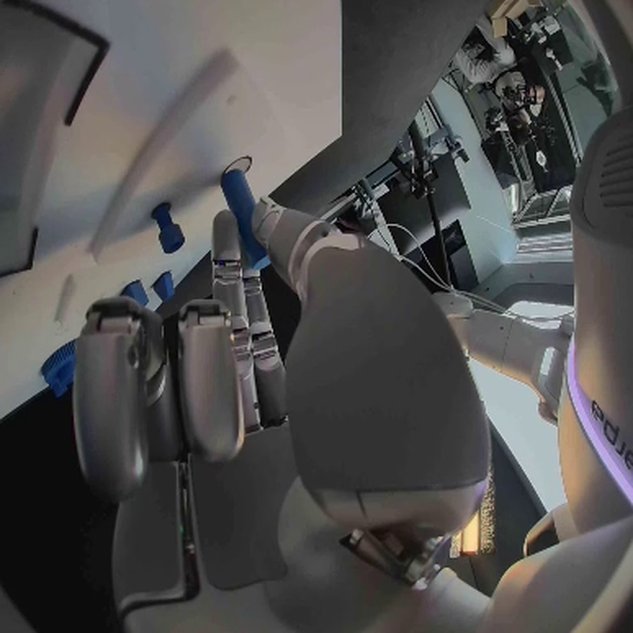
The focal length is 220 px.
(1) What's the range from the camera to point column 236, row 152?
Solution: Point column 236, row 152 sits about 102 millimeters away.
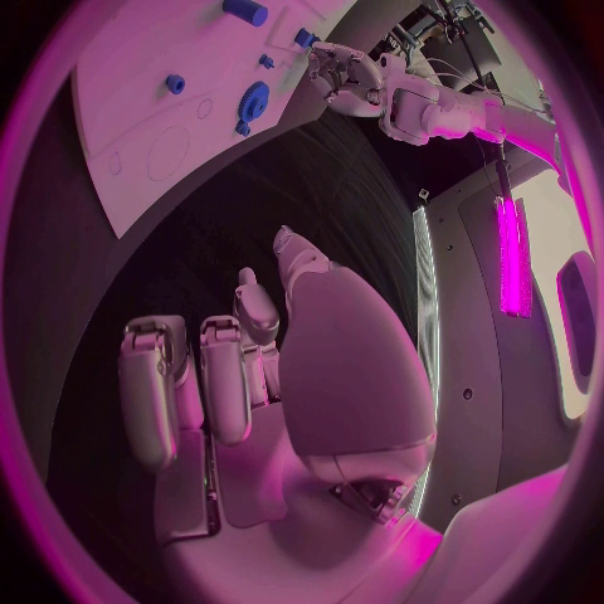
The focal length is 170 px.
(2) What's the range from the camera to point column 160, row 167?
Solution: Point column 160, row 167 sits about 163 millimeters away.
